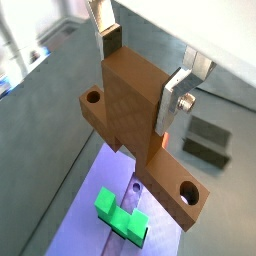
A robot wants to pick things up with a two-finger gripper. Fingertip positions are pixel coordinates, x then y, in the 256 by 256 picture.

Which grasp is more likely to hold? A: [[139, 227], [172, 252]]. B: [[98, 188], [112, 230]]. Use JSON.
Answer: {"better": "B", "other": "finger_hits_object"}

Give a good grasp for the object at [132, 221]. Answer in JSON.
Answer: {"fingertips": [[116, 241], [140, 202]]}

